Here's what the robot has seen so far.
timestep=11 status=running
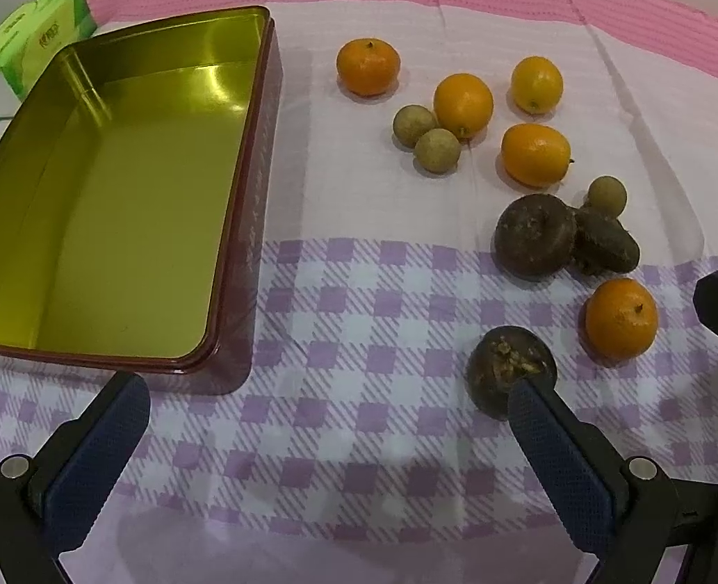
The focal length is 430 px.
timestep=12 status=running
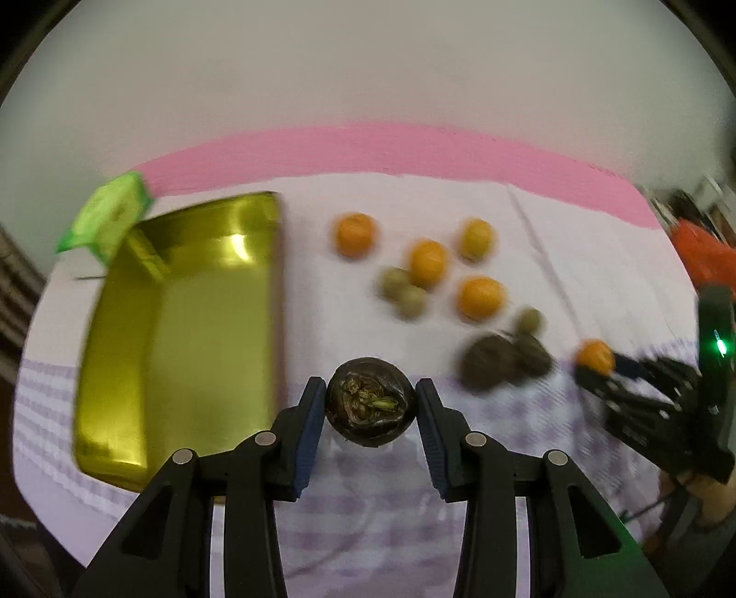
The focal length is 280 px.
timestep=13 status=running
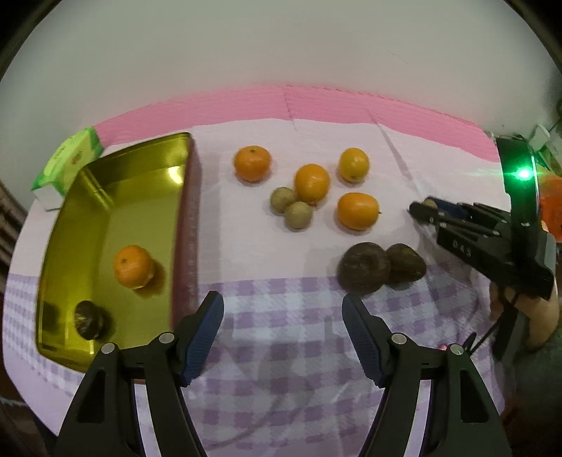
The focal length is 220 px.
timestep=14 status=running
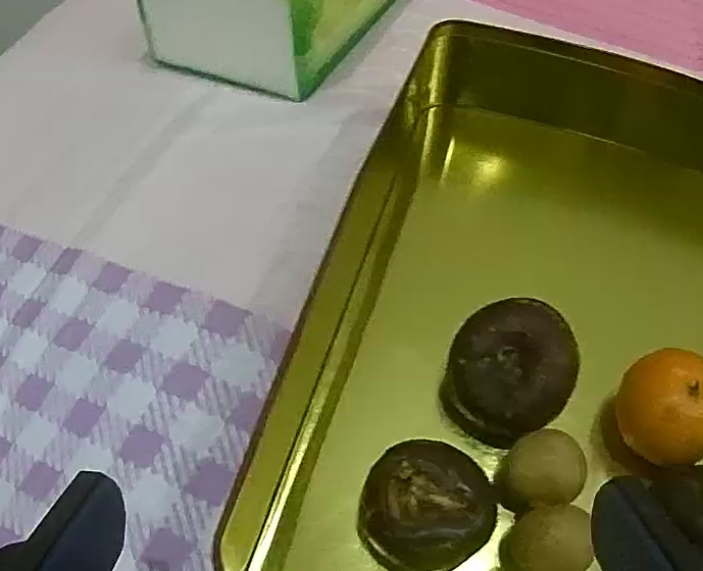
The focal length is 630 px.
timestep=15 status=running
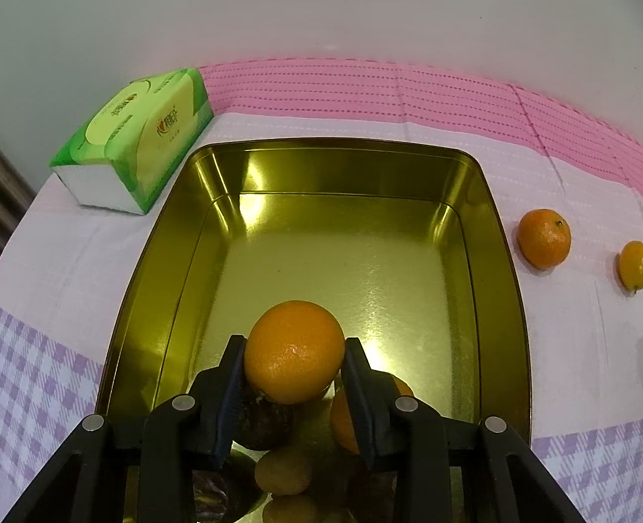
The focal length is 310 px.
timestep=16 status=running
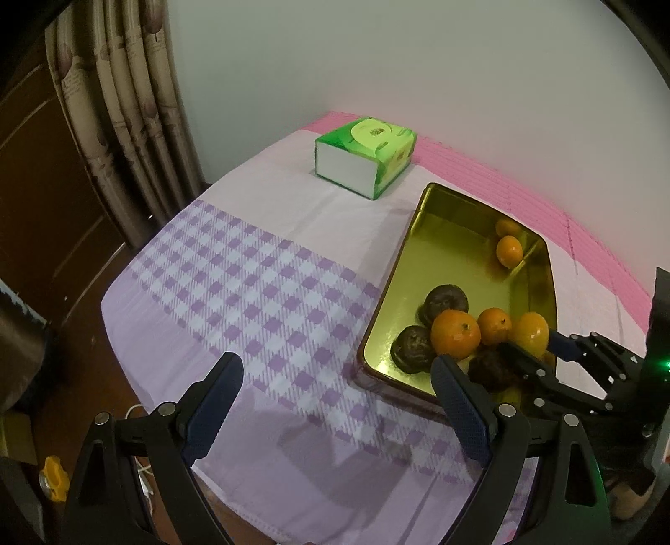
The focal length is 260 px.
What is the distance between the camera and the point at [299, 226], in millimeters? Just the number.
281
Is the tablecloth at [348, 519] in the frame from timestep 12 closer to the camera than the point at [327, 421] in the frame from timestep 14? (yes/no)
Yes.
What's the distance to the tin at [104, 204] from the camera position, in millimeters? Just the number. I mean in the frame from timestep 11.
221
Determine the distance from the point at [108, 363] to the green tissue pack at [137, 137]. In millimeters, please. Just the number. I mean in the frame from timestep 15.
159
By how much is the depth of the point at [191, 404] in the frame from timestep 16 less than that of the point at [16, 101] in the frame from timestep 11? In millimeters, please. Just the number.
178
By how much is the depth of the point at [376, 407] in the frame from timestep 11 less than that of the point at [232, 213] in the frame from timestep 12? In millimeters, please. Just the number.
49
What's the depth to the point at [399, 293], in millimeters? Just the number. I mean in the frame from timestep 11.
196
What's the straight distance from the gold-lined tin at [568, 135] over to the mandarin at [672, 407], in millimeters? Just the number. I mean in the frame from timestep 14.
148
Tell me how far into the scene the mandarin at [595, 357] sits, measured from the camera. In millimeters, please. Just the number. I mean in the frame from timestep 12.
181
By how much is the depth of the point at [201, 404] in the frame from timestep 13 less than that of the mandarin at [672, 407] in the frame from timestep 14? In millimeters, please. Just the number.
48
